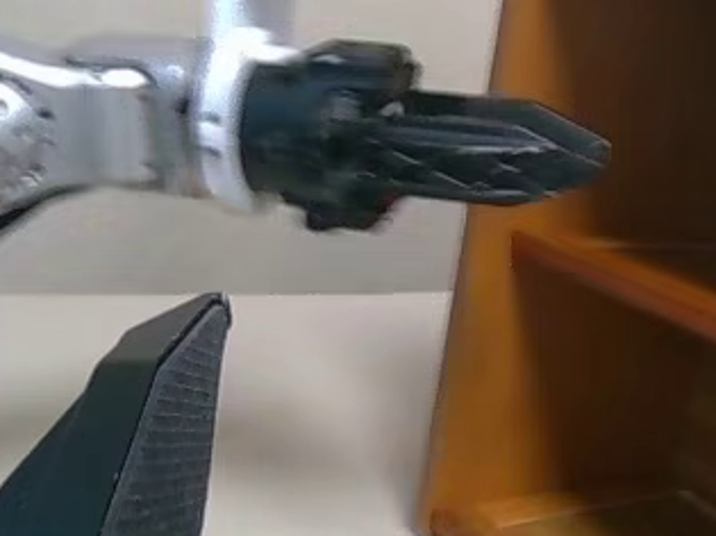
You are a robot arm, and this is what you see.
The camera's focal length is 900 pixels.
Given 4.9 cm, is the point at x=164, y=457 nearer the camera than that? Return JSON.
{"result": false}
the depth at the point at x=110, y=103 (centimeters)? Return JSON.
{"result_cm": 30.7}
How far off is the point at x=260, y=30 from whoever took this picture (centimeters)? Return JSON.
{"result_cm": 29.9}
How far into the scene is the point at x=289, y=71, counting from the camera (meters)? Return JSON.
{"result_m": 0.293}
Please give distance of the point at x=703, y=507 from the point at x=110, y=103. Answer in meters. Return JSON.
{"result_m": 0.362}
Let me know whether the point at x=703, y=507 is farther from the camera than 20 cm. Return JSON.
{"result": true}
